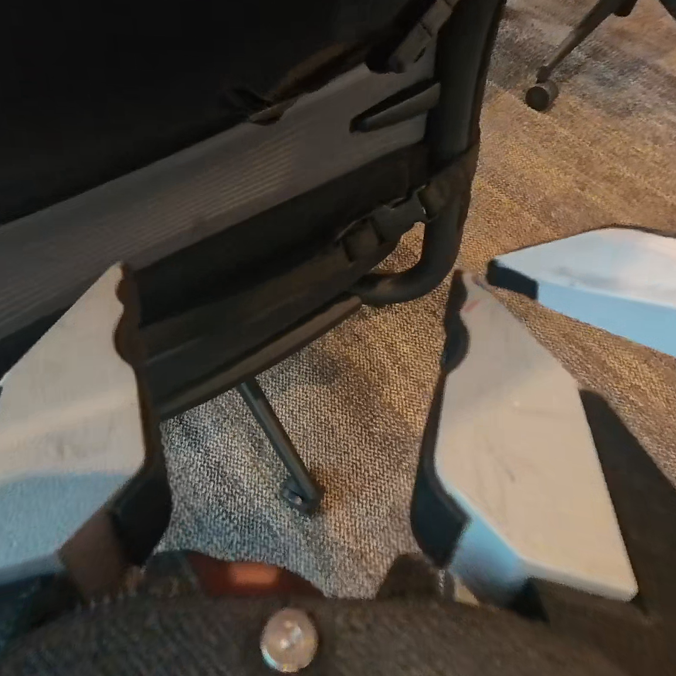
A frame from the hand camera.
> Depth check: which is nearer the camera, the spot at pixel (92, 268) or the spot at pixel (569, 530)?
The spot at pixel (569, 530), I think.
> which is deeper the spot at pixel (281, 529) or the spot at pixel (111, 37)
It would be the spot at pixel (281, 529).
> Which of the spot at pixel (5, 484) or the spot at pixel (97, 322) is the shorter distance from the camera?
The spot at pixel (5, 484) sits closer.
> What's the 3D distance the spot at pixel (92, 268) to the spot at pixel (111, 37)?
approx 16.2 cm
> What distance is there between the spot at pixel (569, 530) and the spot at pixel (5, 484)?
approx 8.0 cm
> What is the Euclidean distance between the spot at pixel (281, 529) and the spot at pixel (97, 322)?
~71.7 cm
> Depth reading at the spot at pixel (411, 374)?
Depth: 86.3 cm.
